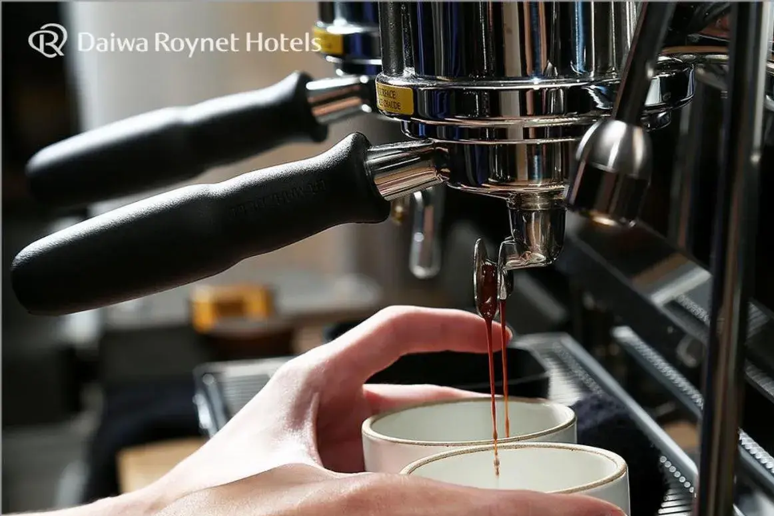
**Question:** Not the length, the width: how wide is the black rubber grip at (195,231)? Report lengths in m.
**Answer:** Somewhere near 0.029 m.

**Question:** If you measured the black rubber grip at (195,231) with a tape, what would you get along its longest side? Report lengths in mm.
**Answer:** It's 121 mm long.

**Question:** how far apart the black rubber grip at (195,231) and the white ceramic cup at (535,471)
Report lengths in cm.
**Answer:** Estimated: 13.9 cm.

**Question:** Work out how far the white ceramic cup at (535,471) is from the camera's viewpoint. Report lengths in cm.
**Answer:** Roughly 57.9 cm.

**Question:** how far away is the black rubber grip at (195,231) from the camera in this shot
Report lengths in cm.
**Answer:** Roughly 55.5 cm.

